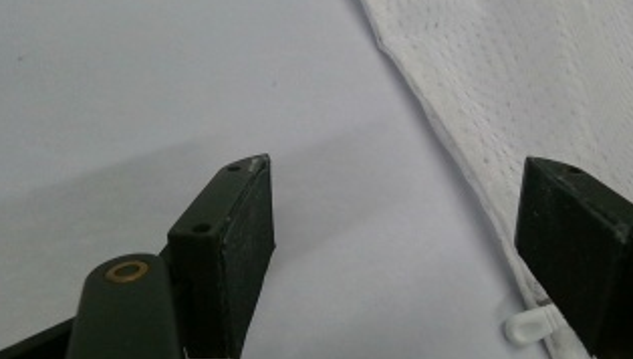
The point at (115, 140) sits 130 mm from the camera.
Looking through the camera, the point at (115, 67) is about 137 mm away.
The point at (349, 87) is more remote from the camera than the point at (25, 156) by 41 mm.
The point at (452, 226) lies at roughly 156 mm from the camera.
